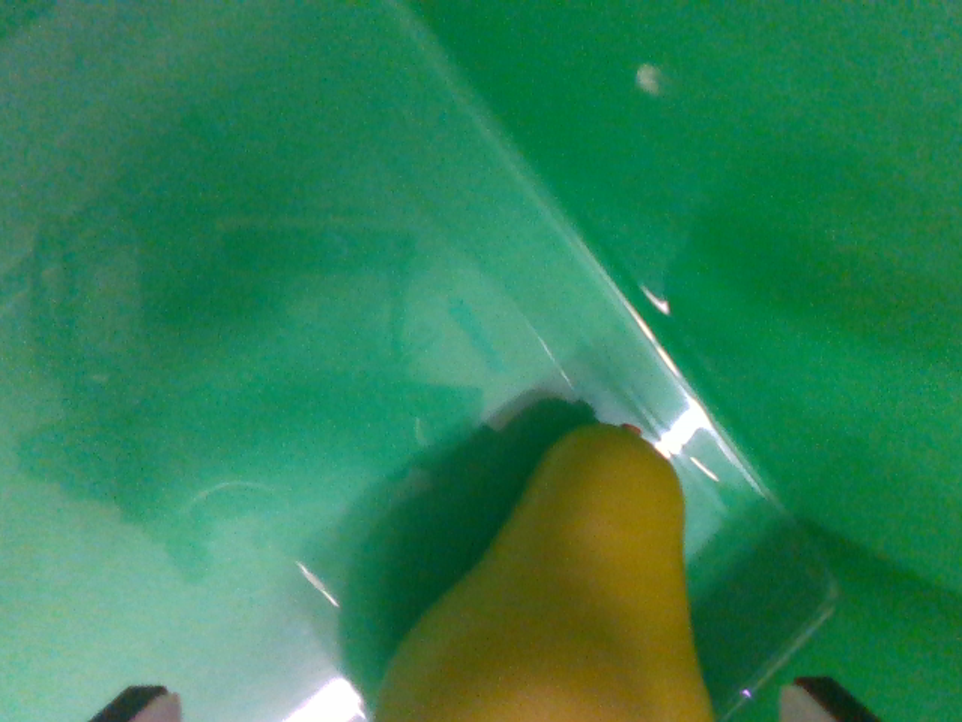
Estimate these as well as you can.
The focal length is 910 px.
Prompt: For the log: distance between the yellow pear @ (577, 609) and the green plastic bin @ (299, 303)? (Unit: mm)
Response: 84mm

